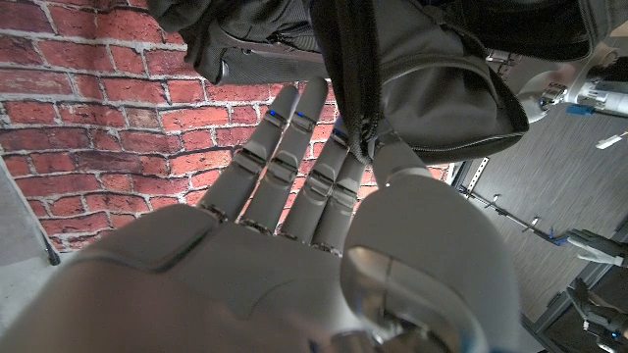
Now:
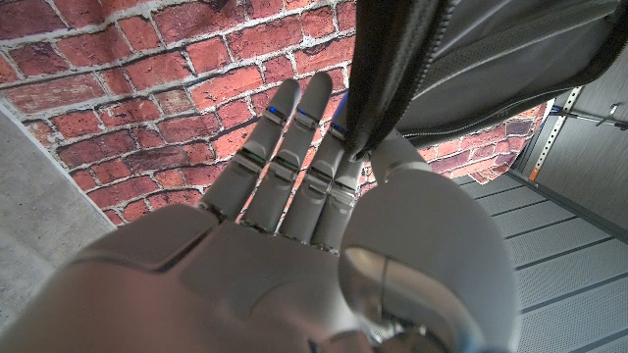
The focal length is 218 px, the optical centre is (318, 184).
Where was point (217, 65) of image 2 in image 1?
[191, 100]
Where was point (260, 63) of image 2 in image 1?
[230, 106]
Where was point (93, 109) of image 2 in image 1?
[54, 103]
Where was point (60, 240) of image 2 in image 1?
out of view
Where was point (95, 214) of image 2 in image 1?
[17, 202]
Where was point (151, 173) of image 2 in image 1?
[98, 173]
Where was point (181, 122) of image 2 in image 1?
[144, 135]
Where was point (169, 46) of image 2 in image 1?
[152, 77]
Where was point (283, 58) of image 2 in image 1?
[250, 107]
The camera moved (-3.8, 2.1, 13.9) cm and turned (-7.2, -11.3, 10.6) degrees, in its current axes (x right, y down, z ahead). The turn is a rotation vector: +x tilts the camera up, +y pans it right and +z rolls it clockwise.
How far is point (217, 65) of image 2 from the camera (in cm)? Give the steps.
Match in image 1: (191, 100)
Lens distortion: small, but non-square pixels can throw off triangulation
Estimated depth ≈ 53.8 cm
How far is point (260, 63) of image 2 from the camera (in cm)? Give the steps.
Match in image 1: (230, 106)
Lens distortion: small, but non-square pixels can throw off triangulation
Estimated depth ≈ 57.4 cm
